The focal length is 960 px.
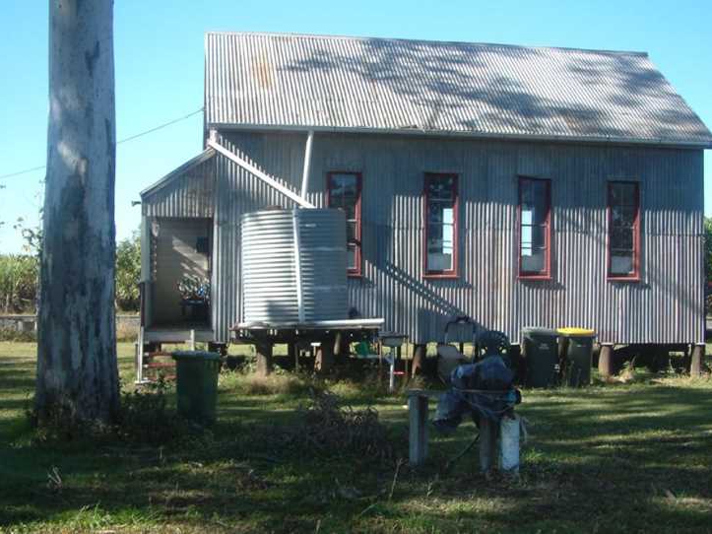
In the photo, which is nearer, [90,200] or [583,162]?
[90,200]

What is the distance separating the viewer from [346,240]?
17086 mm

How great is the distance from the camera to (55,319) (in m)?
10.5

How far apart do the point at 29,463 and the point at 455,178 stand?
11.9 m

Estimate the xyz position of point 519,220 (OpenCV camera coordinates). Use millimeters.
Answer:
(3339, -955, 19587)

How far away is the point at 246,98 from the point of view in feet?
62.3

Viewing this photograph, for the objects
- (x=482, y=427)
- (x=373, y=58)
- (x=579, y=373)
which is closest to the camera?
(x=482, y=427)

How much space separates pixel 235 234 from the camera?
60.1 feet

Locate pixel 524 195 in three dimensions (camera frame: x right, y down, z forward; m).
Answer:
(3.47, -1.47, 19.76)

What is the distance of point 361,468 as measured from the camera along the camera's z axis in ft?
29.5

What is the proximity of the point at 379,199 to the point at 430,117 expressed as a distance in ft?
6.48

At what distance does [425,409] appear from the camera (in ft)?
29.2

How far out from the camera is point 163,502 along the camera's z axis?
305 inches

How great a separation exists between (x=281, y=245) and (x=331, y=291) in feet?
3.86

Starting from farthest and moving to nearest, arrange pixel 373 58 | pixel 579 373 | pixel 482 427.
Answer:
1. pixel 373 58
2. pixel 579 373
3. pixel 482 427

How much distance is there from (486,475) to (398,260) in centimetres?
1071

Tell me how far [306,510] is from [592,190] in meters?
13.9

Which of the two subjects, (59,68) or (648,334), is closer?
(59,68)

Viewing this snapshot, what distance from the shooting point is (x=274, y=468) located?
8.95 m

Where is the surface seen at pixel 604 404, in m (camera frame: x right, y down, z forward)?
(3.95, 2.19, 15.24)

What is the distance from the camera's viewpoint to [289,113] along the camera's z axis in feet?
61.0

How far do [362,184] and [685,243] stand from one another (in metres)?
7.11

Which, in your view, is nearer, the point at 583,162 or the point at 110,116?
the point at 110,116
